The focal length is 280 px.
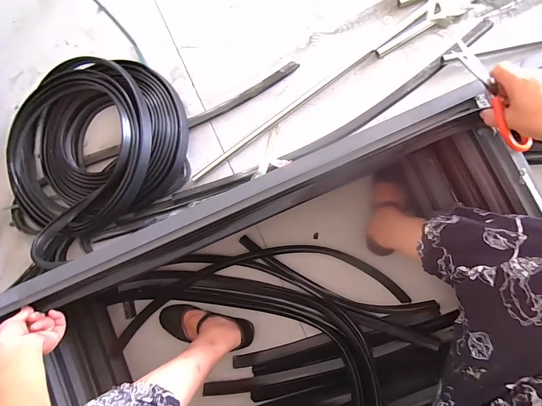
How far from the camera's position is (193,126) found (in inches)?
30.35

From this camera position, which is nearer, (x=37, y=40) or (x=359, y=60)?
(x=359, y=60)

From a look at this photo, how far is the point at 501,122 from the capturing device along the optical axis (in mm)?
388

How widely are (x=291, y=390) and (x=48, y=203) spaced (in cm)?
85.8

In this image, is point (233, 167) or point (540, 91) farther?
point (233, 167)

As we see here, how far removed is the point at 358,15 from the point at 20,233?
1.19 meters

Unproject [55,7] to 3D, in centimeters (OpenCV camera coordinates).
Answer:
(-65.3, -59.1, 83.6)

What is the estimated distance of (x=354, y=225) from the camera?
771 millimetres

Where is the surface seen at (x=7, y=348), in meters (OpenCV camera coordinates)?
(-0.396, 0.219, 0.421)

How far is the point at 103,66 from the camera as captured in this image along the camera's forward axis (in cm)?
76.4

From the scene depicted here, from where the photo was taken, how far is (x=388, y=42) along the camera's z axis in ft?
2.48

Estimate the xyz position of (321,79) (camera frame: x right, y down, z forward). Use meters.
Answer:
(0.141, -0.345, 0.774)

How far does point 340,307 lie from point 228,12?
876mm

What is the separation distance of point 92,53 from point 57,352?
0.81 m

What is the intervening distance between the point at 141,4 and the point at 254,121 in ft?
1.62

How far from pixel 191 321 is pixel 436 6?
1.04 m

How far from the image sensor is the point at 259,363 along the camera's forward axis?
748 mm

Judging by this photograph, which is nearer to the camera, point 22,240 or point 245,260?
point 245,260

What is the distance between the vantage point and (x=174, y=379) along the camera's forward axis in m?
0.50

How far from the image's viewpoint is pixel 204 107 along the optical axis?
0.79 m

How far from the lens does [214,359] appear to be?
1.926 feet

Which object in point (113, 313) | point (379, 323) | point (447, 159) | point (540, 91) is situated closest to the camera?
point (540, 91)

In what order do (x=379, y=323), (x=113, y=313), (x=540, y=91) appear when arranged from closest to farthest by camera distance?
(x=540, y=91) → (x=379, y=323) → (x=113, y=313)
